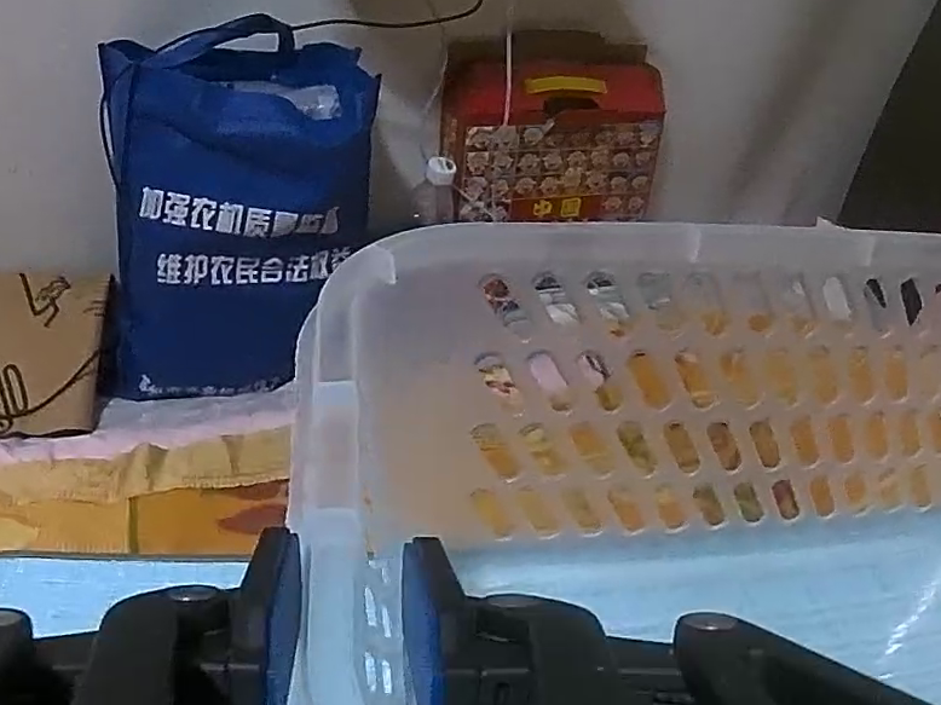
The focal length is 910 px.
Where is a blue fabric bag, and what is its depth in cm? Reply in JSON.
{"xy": [237, 209], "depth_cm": 80.8}
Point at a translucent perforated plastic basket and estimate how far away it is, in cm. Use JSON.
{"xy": [775, 415], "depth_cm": 28.5}
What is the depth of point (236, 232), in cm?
81.7
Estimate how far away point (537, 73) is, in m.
0.94
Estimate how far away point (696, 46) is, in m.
0.99
